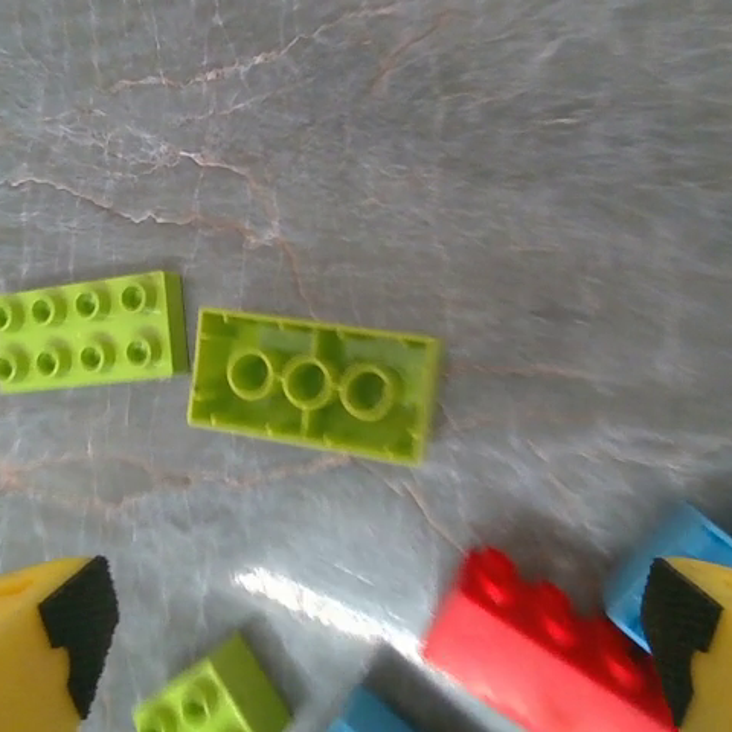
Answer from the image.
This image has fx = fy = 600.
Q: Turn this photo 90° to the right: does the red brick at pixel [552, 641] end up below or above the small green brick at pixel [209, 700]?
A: below
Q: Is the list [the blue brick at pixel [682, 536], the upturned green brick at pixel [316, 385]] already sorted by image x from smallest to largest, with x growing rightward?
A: no
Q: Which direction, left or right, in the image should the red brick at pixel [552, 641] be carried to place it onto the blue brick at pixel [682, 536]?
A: right
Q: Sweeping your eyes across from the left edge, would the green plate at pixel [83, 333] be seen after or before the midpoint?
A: before
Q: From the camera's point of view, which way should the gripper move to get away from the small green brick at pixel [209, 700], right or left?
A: right
